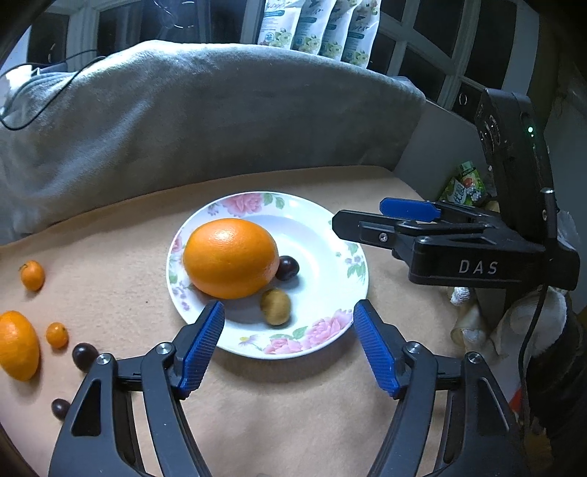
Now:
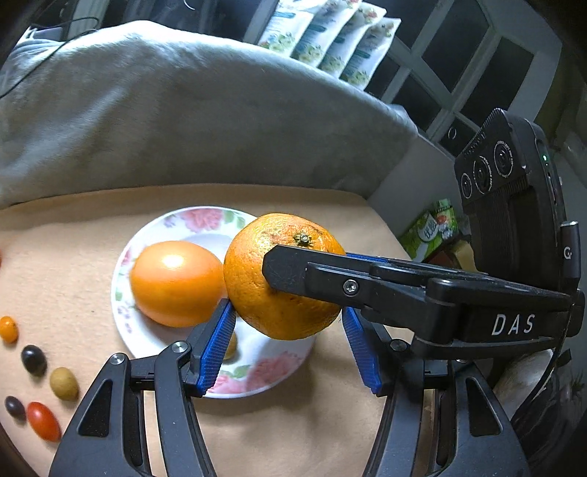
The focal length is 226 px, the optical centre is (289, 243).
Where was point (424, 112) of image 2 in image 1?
[430, 80]
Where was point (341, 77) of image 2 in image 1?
[343, 60]
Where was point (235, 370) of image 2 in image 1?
[294, 332]
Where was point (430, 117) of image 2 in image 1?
[438, 85]
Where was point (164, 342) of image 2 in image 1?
hidden
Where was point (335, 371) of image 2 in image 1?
hidden
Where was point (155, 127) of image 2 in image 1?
[184, 129]
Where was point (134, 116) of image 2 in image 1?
[162, 122]
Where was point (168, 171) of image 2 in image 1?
[202, 168]
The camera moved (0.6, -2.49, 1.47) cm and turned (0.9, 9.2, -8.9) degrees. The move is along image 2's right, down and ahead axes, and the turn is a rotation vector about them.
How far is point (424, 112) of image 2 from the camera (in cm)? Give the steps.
Same point in image 1: (430, 80)
Lens distortion: too large to triangulate
Depth ≈ 124.3 cm
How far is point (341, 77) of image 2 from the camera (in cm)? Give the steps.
Same point in image 1: (343, 60)
Lens distortion: too large to triangulate
Depth ≈ 38.9 cm
